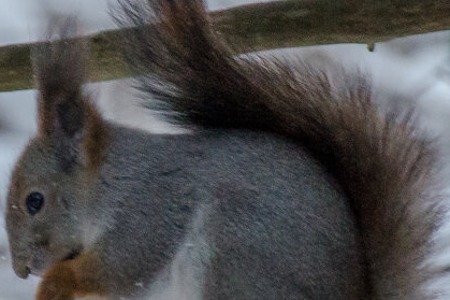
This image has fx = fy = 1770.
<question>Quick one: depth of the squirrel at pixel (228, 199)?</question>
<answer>around 67.8 cm</answer>
